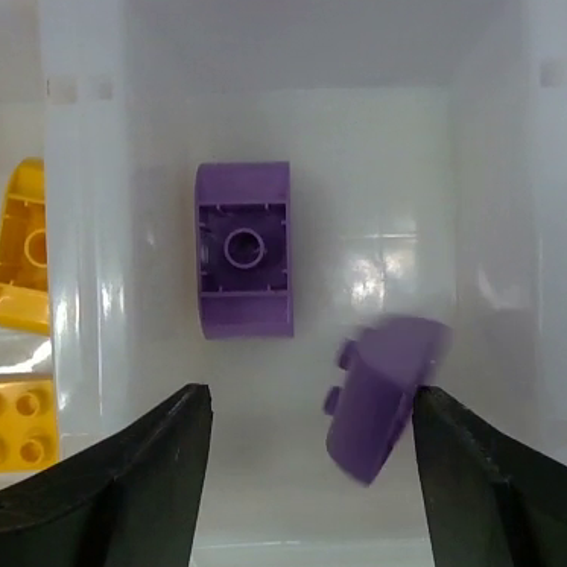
the purple brick at pixel x=242, y=196, width
Use cm. Number only. Answer: 3.1
What would a ruler say the purple brick at pixel x=242, y=196 is, lengthwise (cm)? Number only. Answer: 5.9
How far does the purple brick at pixel x=242, y=196 lie from the point of view of this shot (cm)? Number only. Answer: 20.2
